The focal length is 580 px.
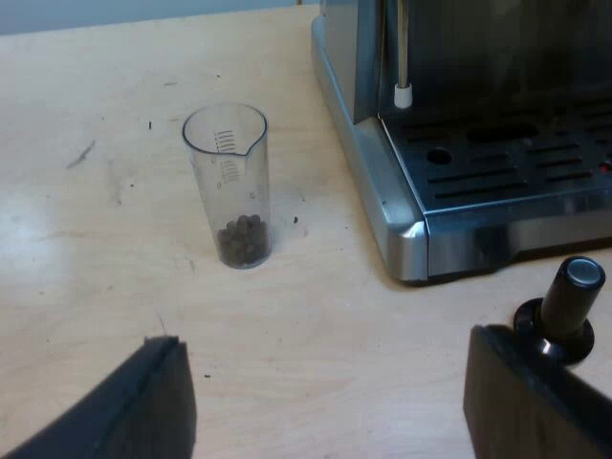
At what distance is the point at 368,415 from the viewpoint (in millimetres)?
347

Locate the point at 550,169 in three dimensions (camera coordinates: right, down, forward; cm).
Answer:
(16.5, -5.2, 40.8)

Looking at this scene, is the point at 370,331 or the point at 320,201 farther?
the point at 320,201

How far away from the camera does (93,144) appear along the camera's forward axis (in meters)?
0.524

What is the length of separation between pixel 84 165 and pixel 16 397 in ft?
0.715

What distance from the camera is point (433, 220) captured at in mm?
377

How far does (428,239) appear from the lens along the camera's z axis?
0.376 m

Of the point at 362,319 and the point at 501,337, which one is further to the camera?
the point at 362,319

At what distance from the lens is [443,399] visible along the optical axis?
1.159ft

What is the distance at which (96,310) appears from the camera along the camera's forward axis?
0.402 metres

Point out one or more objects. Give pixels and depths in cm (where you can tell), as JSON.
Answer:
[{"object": "black knob", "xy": [566, 306], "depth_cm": 33.8}, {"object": "slotted drip tray", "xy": [516, 163], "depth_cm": 41.3}, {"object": "espresso machine", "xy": [478, 134], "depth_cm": 43.8}, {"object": "clear measuring glass", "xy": [232, 186]}]

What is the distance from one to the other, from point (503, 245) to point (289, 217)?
0.163 metres

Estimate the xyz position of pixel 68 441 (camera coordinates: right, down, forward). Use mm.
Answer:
(-33, 26, 78)

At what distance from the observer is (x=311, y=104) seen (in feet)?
1.839

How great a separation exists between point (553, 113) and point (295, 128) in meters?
0.219

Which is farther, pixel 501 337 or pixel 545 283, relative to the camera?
pixel 545 283

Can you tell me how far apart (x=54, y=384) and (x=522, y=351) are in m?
0.336

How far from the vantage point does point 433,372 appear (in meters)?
0.365
